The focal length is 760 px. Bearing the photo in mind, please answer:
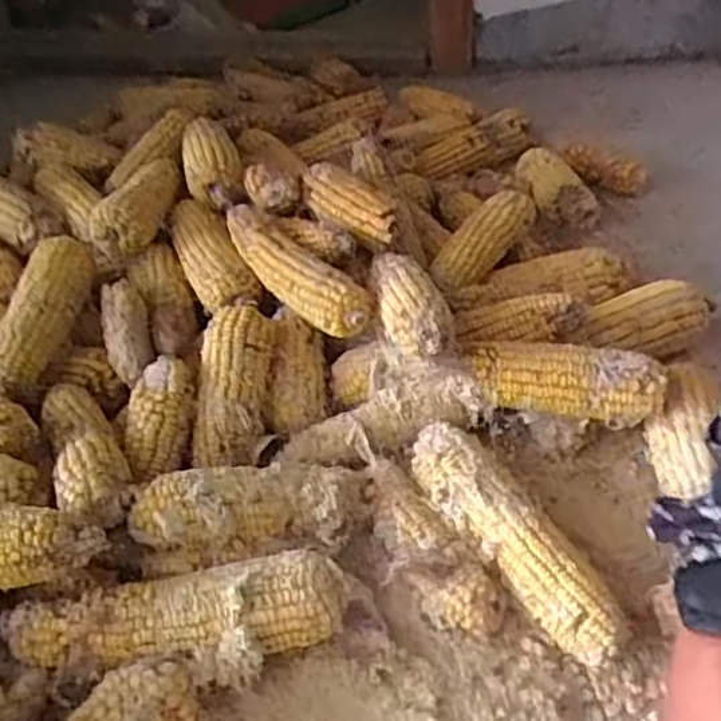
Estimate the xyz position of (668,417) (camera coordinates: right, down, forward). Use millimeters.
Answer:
(240, 44, 595)

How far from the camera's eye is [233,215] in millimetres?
725

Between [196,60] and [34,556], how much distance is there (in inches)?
53.73

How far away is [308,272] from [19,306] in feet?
0.826

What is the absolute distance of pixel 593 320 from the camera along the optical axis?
2.225 ft

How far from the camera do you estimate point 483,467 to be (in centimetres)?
56.6

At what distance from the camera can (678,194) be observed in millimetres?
958

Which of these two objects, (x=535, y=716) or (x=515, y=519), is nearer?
(x=535, y=716)

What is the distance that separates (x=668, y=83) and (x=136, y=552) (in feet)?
3.712

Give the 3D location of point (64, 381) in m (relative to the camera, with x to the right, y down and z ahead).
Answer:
(-0.263, 0.018, 0.679)

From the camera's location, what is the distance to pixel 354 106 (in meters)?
1.112

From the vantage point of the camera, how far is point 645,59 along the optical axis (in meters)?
1.311

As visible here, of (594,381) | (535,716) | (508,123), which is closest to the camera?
(535,716)

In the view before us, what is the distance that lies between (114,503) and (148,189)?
363 millimetres

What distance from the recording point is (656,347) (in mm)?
696

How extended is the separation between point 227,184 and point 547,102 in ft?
2.265

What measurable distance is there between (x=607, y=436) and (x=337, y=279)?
0.262 metres

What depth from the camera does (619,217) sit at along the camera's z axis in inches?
36.47

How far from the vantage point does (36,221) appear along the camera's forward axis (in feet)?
2.613

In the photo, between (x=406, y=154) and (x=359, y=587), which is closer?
(x=359, y=587)

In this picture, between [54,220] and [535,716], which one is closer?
[535,716]

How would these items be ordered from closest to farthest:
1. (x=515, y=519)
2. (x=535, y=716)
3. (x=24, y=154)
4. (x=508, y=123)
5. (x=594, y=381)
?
(x=535, y=716), (x=515, y=519), (x=594, y=381), (x=24, y=154), (x=508, y=123)

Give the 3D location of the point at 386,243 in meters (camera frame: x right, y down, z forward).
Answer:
(0.025, -0.110, 0.718)
